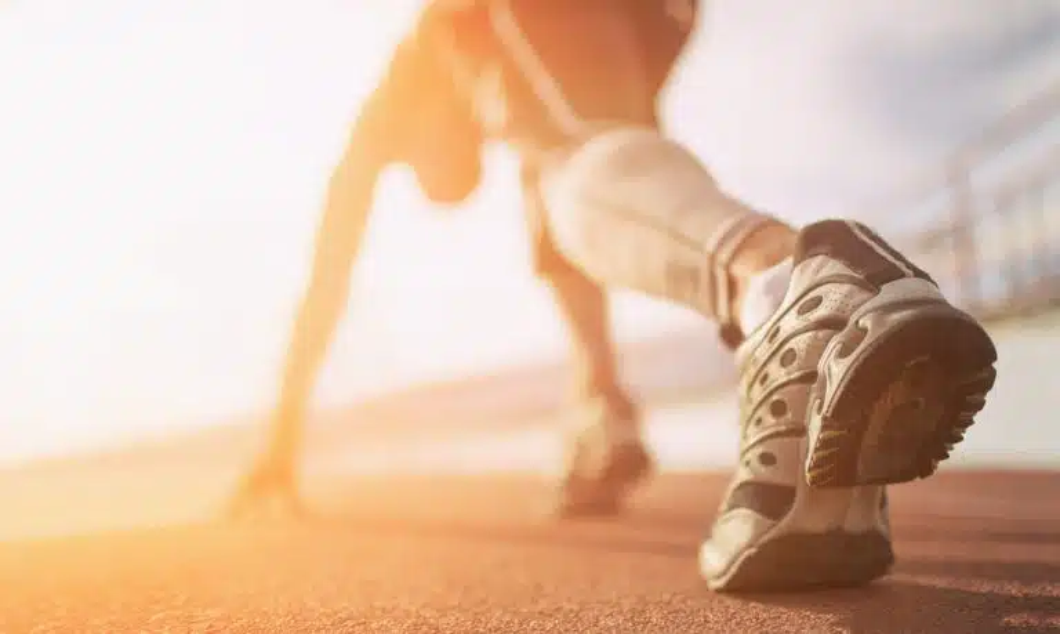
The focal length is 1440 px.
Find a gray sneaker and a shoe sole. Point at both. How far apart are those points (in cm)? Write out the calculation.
Gray sneaker: pixel (841, 415), depth ~ 87.2 cm
Shoe sole: pixel (896, 390), depth ~ 87.0 cm
Difference across the image ~ 3.6 cm
Depth difference = 87.2 - 87.0 = 0.2 cm
Total distance = sqrt(difference across the image**2 + depth difference**2) = sqrt(3.6**2 + 0.2**2) = 3.6 cm
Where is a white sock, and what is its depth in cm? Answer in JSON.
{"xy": [763, 296], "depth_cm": 98.1}
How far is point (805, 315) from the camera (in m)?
0.93
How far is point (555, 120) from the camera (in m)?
1.26
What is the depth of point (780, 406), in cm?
97.0
